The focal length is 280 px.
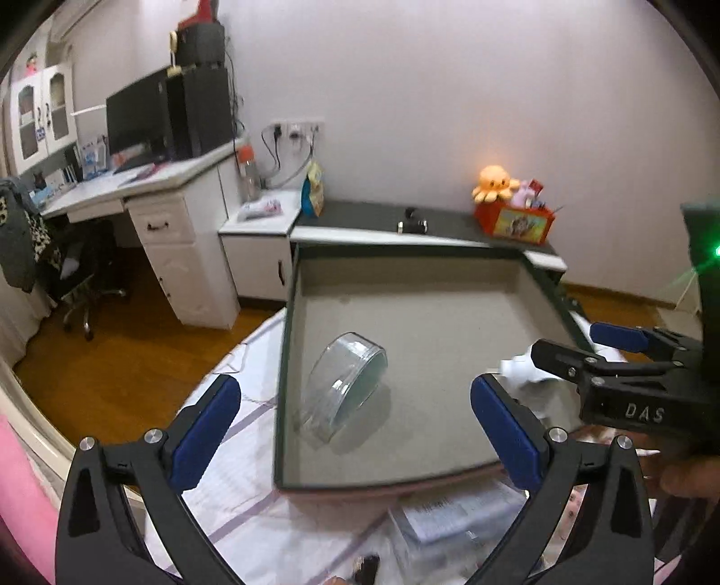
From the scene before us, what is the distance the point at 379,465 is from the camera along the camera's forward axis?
17.5 cm

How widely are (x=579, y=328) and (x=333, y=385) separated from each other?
9.48 inches

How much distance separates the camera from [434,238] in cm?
101.5

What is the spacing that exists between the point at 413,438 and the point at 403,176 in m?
1.171

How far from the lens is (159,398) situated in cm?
88.3

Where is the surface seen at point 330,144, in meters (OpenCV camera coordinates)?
(-0.097, -0.664, 1.084)

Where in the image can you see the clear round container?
[346, 386]

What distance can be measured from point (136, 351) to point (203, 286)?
1.799 feet

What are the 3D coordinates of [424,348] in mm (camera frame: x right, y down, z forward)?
(68, 51, 257)

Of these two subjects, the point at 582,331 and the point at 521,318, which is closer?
the point at 582,331

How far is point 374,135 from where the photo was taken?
40.96 inches

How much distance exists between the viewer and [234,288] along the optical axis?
118.1cm

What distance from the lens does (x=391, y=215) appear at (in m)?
1.143

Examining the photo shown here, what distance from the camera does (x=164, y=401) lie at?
0.876 m

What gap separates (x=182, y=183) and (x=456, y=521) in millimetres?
1007

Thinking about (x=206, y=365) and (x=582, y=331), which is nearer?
(x=582, y=331)

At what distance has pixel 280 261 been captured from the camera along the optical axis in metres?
1.064

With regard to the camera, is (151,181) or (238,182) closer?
(151,181)
